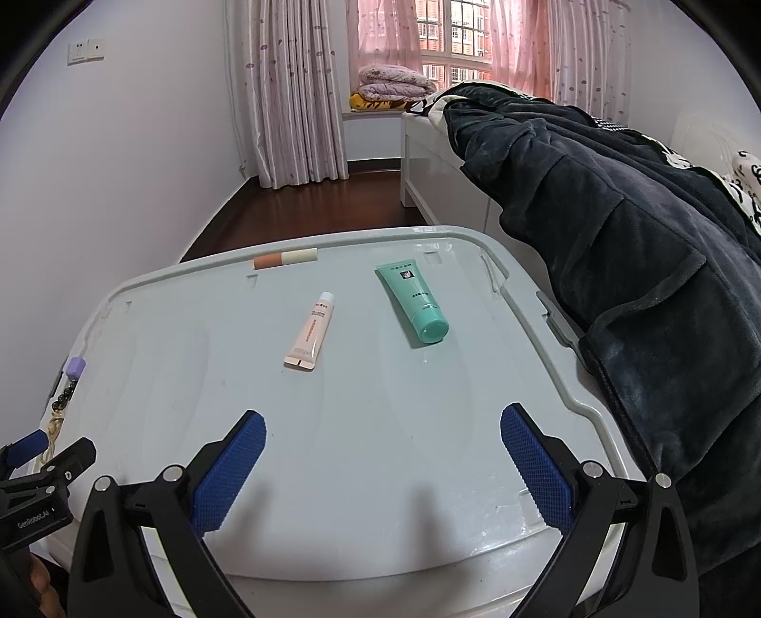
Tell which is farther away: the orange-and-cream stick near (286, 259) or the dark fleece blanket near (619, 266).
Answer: Between the orange-and-cream stick near (286, 259) and the dark fleece blanket near (619, 266), the more distant from the lens is the orange-and-cream stick.
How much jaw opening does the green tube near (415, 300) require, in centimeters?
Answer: To fit around the green tube near (415, 300), the fingers should spread 3.1 cm.
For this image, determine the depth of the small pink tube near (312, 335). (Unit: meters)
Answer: Along the camera's viewing axis, the small pink tube near (312, 335) is 0.256 m out.
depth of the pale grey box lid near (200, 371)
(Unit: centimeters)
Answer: The camera is separated from the pale grey box lid near (200, 371) by 23.6 cm.
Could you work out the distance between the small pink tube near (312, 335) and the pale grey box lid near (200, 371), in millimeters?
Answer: The real-world distance between the small pink tube near (312, 335) and the pale grey box lid near (200, 371) is approximately 116 mm.
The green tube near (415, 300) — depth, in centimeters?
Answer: The distance between the lens and the green tube near (415, 300) is 26.5 cm.
